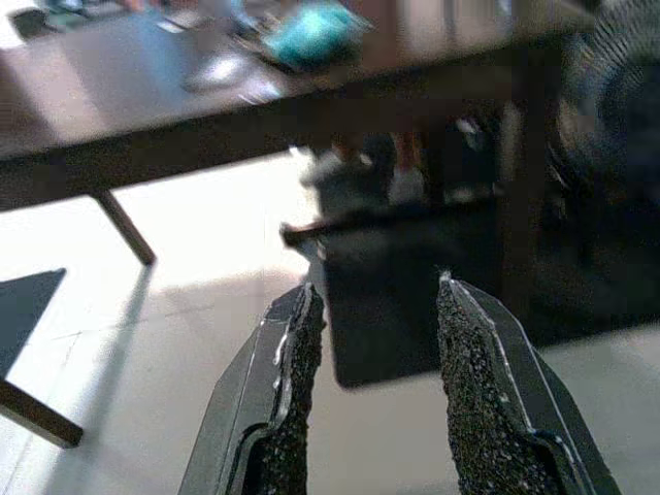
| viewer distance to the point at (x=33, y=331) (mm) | 1181 |
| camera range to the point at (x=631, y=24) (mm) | 620 |
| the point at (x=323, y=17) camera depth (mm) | 414 |
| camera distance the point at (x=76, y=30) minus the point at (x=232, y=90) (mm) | 456 |
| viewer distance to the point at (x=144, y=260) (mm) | 1316 |
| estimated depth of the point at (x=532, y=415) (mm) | 66 |
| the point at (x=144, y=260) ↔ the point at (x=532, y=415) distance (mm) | 1395 |
